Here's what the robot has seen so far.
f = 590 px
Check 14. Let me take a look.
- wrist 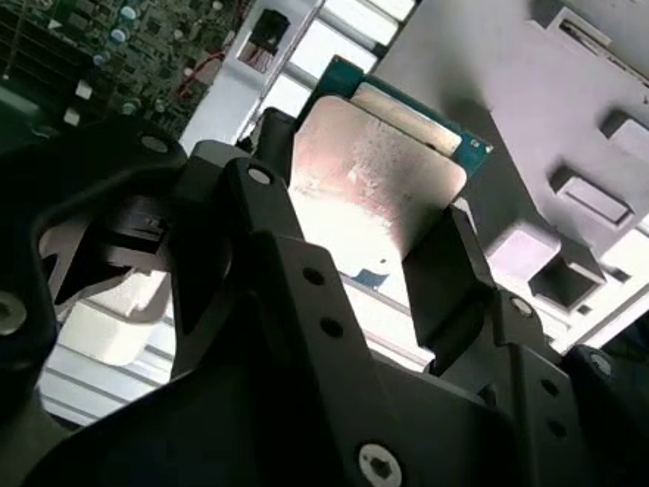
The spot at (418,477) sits 6.7 cm from the camera.
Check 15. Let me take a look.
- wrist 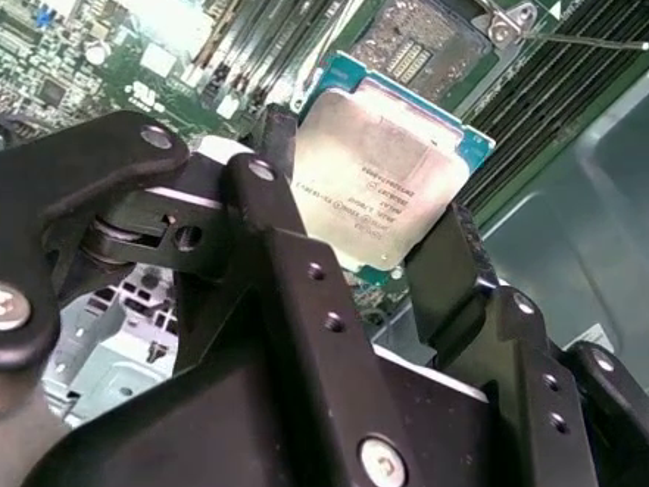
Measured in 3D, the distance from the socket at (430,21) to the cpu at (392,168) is 13.8 cm.
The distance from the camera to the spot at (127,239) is 10.3 cm.
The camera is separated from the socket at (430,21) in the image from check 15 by 25.4 cm.
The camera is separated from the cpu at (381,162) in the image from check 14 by 14.2 cm.
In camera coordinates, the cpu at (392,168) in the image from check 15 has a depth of 14.5 cm.
